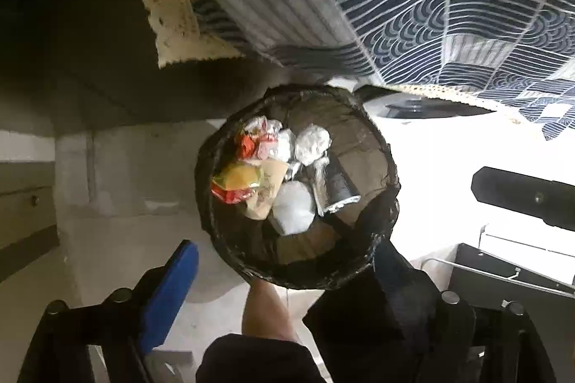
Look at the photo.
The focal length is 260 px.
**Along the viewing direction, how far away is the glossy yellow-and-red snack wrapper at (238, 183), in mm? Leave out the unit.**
312

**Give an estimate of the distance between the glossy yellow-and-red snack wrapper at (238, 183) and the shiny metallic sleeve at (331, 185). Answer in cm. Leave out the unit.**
13.5

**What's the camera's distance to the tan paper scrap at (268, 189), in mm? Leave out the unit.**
342

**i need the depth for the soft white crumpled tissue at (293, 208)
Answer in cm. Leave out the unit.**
36.4

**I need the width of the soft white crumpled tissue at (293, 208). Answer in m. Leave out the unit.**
0.063

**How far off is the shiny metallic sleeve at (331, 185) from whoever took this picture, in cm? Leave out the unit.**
36.9

